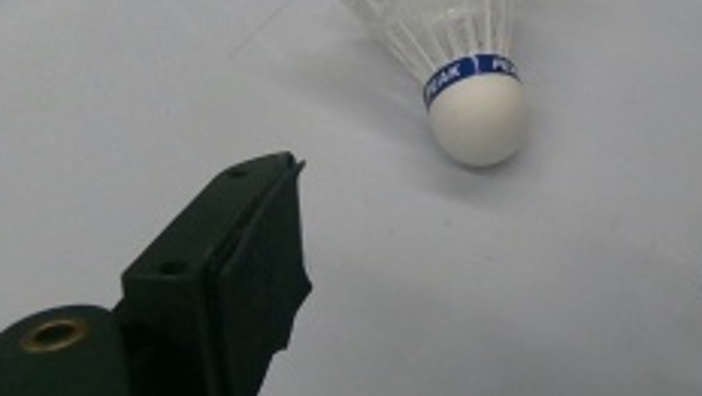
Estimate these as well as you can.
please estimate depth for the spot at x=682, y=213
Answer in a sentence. From the viewpoint of this photo, the spot at x=682, y=213 is 5.9 inches away.
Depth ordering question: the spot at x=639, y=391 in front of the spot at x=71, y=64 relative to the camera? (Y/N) Y
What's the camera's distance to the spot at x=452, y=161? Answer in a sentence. The spot at x=452, y=161 appears at a camera distance of 6.9 inches.
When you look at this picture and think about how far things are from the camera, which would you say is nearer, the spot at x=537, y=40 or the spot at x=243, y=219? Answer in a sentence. Of the two, the spot at x=537, y=40 and the spot at x=243, y=219, the one nearest the camera is the spot at x=243, y=219.
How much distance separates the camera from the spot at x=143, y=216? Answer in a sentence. Relative to the camera, the spot at x=143, y=216 sits at a depth of 7.3 inches.
